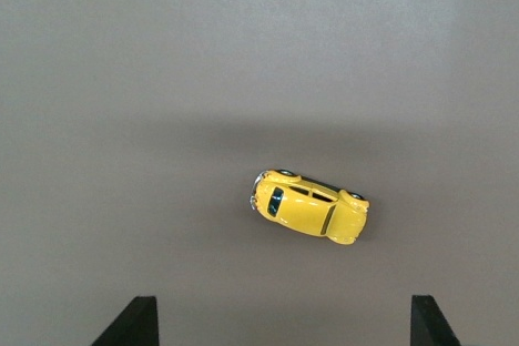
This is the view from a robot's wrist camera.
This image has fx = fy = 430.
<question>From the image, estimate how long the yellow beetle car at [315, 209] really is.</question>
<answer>About 106 millimeters.</answer>
